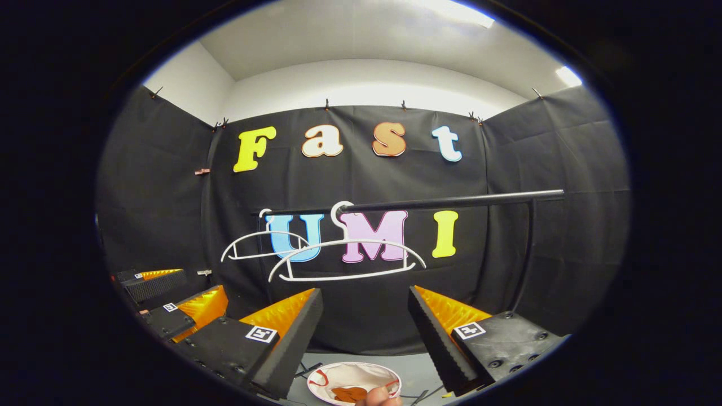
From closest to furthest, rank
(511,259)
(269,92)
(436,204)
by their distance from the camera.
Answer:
(436,204) < (511,259) < (269,92)

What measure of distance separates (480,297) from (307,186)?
1.374 meters

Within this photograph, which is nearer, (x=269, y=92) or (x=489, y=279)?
(x=489, y=279)

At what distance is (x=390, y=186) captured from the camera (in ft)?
3.070

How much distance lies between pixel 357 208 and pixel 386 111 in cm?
94.7

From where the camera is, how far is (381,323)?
0.878m

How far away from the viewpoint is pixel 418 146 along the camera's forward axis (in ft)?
3.208

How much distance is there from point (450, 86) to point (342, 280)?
219.1cm

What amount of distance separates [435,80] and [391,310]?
2.296 meters

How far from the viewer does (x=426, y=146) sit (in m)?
0.984

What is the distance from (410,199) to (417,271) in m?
0.453

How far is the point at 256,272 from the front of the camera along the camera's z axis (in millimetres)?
847

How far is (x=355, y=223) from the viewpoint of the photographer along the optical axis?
89.3 cm

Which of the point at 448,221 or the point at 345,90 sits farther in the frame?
the point at 345,90

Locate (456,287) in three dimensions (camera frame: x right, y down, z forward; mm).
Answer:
(594, 572, 926)

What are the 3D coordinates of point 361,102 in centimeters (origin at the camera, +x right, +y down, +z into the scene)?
(-0.4, -84.3, 107.8)

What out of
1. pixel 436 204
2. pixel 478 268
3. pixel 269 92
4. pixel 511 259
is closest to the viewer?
pixel 436 204

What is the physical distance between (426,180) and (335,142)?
1.837 feet

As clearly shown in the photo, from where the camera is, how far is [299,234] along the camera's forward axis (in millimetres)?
864

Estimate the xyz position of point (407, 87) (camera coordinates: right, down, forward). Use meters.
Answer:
(0.413, -1.252, 1.270)

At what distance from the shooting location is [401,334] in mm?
890

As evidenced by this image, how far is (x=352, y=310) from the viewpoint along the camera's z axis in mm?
864
